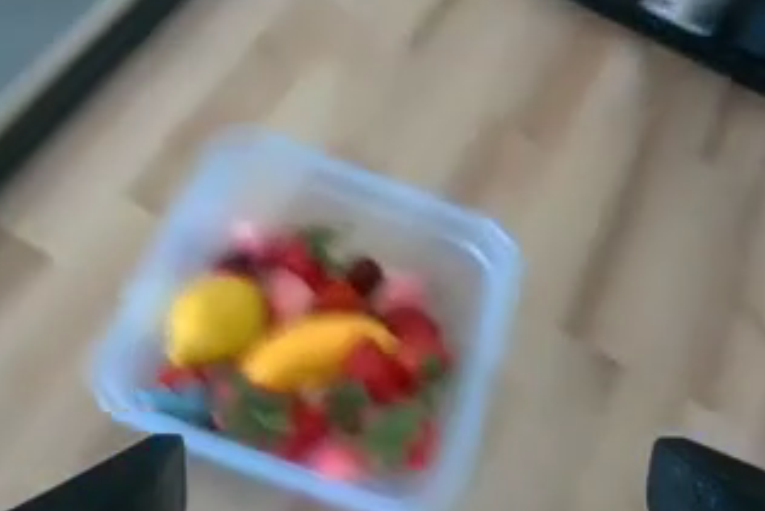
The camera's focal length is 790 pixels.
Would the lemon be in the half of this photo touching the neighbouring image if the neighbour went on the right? No.
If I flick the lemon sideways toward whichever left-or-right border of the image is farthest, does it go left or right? Right.
